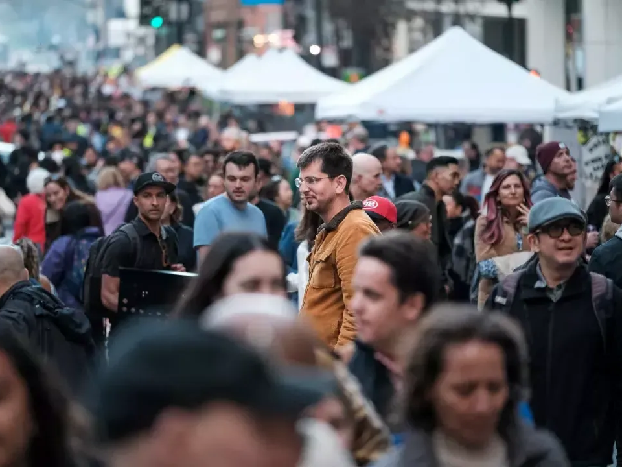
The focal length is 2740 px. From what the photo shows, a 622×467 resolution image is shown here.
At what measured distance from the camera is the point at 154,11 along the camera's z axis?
71.6 metres

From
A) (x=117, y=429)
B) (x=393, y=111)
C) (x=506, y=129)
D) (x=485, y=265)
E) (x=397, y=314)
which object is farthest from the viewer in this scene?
(x=506, y=129)

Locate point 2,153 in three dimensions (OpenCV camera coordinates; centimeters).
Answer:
(-612, -159, 5441)

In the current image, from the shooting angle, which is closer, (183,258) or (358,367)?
(358,367)

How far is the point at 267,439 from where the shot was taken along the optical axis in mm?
3871

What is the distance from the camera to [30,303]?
1505 centimetres

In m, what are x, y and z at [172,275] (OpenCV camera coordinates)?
(-0.82, 0.25, 16.12)

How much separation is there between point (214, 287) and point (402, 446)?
1.35 m

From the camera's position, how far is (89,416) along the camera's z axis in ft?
14.9

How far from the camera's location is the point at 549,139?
1454 inches

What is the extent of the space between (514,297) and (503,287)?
149mm

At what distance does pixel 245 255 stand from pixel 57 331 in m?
7.39

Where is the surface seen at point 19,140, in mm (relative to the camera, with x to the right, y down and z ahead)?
(-5951, -1896, 55937)

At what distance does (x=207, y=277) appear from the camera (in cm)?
789

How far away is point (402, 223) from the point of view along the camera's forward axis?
18.8 metres

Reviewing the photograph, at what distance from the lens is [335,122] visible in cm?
5803

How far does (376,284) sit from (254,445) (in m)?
3.98

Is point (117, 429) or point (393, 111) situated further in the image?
point (393, 111)

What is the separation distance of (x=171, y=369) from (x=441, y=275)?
17.9 meters

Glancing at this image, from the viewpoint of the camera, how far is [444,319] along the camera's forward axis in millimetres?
6685

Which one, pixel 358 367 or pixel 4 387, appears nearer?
pixel 4 387

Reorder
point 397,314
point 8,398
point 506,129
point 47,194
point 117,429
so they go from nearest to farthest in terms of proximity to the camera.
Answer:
point 117,429 → point 8,398 → point 397,314 → point 47,194 → point 506,129

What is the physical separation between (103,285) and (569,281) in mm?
7543
